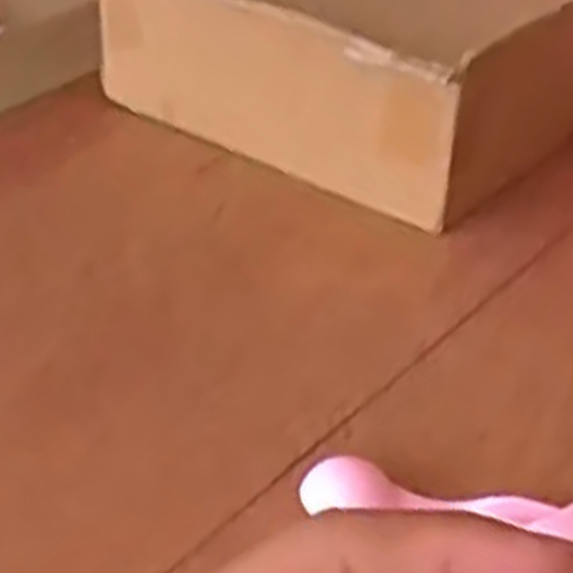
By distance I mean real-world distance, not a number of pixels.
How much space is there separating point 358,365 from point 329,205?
15.1cm

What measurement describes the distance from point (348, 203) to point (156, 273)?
0.127 metres

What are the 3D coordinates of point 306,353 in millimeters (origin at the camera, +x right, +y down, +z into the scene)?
(9, 31, 558)

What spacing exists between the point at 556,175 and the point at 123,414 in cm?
33.3

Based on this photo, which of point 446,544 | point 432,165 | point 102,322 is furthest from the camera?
point 432,165

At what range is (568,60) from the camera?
70.0cm

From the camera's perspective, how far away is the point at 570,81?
716 millimetres

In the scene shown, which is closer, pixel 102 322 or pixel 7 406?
pixel 7 406

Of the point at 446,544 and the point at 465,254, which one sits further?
the point at 465,254

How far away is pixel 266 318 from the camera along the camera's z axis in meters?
0.583

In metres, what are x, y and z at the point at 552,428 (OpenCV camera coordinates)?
(0.116, 0.062, 0.522)

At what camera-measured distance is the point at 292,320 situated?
0.580 metres

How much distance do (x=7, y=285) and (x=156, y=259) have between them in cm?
8.0

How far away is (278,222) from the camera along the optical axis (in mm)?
665

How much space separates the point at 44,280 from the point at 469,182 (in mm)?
236

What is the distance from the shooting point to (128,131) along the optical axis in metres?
0.753

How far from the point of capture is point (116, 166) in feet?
2.349

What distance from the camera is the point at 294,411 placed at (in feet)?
1.701

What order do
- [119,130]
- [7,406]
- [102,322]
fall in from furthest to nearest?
[119,130], [102,322], [7,406]

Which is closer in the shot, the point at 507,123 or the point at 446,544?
the point at 446,544

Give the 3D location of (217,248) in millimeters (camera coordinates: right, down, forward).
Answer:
(-37, -20, 637)

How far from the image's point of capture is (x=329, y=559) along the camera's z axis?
19.9 cm

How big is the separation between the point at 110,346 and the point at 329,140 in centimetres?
21.7
